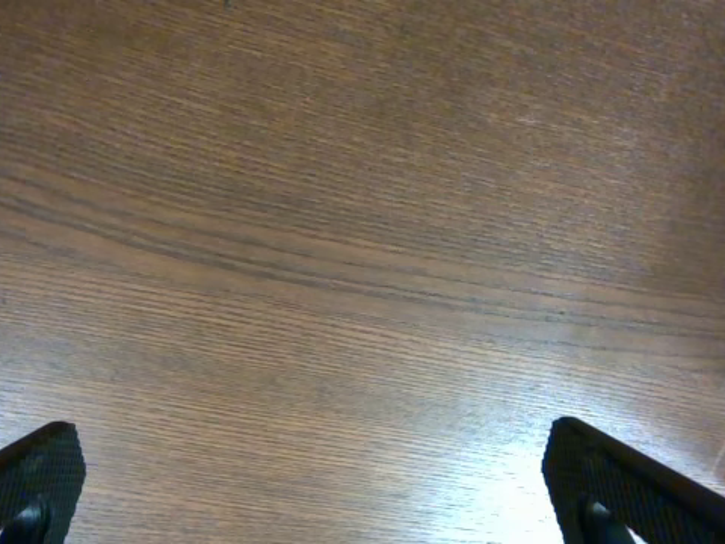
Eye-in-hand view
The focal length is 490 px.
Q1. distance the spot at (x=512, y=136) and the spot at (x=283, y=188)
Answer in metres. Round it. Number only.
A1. 0.09

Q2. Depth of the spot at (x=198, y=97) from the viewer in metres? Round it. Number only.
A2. 0.18

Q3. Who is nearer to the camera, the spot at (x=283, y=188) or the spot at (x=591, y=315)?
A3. spot at (x=283, y=188)

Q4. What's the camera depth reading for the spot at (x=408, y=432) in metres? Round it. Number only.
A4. 0.22

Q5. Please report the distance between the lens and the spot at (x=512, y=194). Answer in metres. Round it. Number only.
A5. 0.21

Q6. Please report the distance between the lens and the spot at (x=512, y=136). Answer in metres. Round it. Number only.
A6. 0.20

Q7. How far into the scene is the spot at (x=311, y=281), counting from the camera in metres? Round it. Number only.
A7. 0.20

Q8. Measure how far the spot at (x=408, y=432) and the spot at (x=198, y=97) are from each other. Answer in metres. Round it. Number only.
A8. 0.16

